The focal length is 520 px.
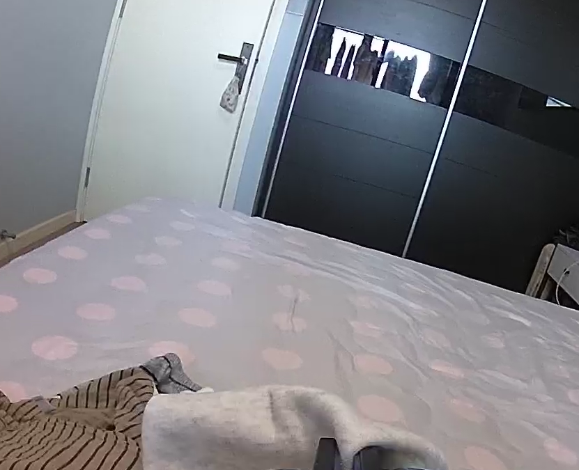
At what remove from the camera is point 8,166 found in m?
1.878

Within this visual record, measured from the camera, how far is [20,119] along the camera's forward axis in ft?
6.140

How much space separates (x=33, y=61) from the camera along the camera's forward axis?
1827 millimetres

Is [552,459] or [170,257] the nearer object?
[552,459]

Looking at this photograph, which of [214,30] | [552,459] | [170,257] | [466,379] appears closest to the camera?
[552,459]

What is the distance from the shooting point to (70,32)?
1.998 metres

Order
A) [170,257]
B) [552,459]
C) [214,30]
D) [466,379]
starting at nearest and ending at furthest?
[552,459], [466,379], [170,257], [214,30]

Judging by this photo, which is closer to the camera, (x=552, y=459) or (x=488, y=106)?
(x=552, y=459)

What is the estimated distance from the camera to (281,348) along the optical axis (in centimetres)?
87.1

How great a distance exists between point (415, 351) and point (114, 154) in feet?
6.510

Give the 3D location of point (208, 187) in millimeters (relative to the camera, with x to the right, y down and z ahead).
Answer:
(-387, -232, 2484)

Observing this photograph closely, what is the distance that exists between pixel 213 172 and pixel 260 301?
4.994 feet

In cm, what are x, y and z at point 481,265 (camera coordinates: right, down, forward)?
(94.6, 13.6, 246.8)

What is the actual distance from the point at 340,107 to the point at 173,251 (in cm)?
144.4

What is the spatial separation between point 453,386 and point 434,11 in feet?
6.358

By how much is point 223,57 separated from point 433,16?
3.206 feet

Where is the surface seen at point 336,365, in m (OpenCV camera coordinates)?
(0.077, 0.219, 0.855)

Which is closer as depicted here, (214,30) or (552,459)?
(552,459)

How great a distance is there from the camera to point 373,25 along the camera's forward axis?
228.7 centimetres

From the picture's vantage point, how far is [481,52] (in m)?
2.245

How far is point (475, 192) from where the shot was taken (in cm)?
240.2

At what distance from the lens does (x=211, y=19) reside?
228.6 centimetres

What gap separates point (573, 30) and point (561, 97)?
1.163ft
